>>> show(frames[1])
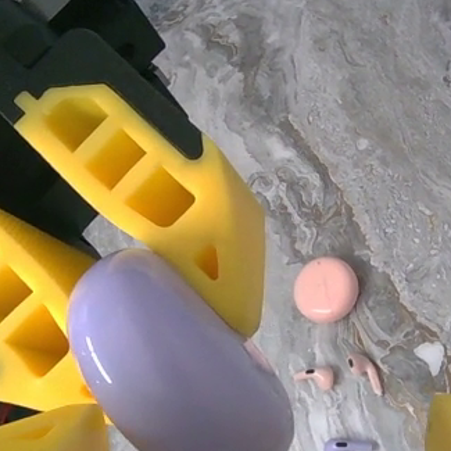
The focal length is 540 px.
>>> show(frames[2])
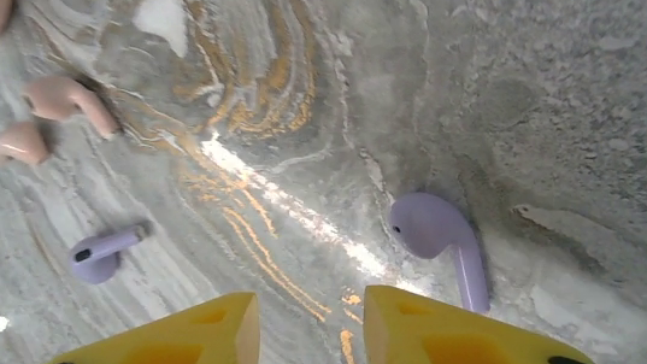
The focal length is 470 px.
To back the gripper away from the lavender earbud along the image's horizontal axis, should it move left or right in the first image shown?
left
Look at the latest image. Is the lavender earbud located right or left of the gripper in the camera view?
left
